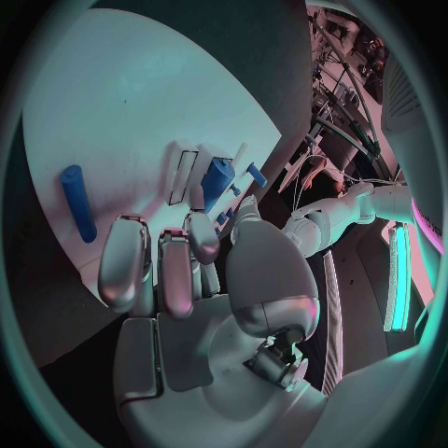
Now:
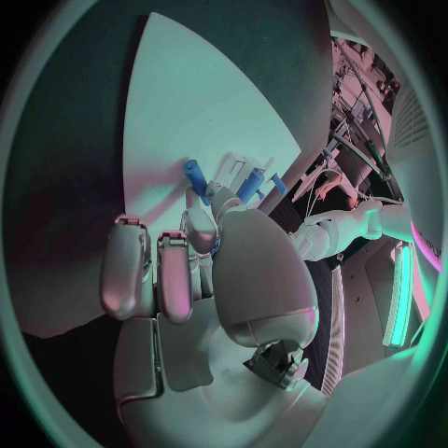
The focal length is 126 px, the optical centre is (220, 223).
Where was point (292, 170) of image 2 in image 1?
[273, 159]
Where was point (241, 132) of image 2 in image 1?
[185, 110]
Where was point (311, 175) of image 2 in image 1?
[295, 164]
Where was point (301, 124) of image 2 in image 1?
[277, 102]
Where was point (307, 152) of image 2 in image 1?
[288, 137]
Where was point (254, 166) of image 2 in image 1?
[214, 155]
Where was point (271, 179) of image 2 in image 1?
[247, 171]
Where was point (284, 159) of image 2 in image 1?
[260, 145]
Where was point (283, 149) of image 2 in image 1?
[257, 133]
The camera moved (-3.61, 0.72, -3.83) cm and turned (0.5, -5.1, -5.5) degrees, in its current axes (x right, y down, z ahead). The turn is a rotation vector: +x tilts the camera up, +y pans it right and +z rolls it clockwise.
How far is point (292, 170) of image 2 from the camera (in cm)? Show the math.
Same point in image 1: (273, 159)
Lens distortion: too large to triangulate
Depth by eye ≈ 38.3 cm
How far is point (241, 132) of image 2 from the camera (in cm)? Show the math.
Same point in image 1: (185, 110)
Lens distortion: too large to triangulate
Depth by eye ≈ 12.4 cm
